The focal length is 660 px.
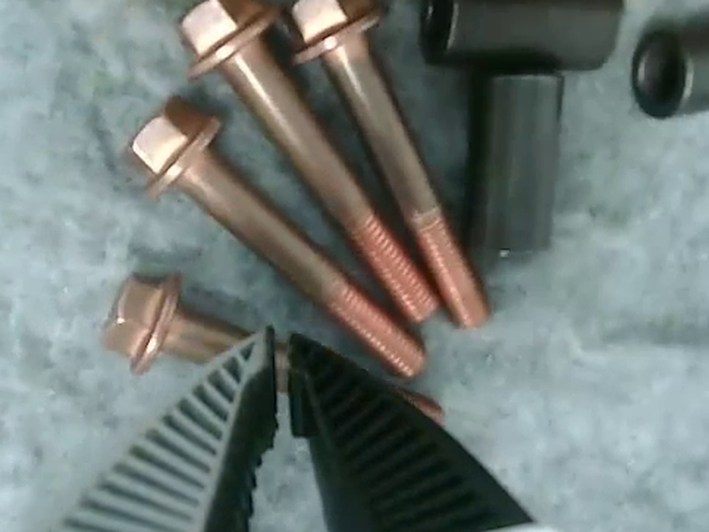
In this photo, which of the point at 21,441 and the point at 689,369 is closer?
the point at 21,441

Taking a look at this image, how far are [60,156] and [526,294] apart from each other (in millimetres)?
99

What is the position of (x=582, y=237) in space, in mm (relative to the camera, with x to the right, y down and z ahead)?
(51, -6, 148)

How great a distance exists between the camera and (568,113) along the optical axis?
14.3 centimetres

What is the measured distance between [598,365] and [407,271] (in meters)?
0.055

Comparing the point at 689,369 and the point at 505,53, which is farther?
the point at 689,369

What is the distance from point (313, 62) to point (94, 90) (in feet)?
0.133

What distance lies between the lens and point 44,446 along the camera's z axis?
13.2 cm

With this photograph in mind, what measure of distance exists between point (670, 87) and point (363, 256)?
0.227 ft

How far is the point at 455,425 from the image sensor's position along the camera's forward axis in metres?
0.151

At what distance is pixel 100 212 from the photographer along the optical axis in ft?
0.411

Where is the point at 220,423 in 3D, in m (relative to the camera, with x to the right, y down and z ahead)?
(-0.020, 0.024, 0.101)

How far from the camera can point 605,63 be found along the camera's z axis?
0.142m

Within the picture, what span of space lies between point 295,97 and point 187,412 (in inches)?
2.31

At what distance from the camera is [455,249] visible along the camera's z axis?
13.6cm

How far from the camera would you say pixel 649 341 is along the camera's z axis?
6.22 inches

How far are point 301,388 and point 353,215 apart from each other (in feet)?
0.115

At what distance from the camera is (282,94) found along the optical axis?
0.120m

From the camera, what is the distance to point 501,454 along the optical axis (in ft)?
0.508

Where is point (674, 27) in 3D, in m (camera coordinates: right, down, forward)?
(0.067, -0.050, 0.142)

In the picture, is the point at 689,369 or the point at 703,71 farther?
the point at 689,369
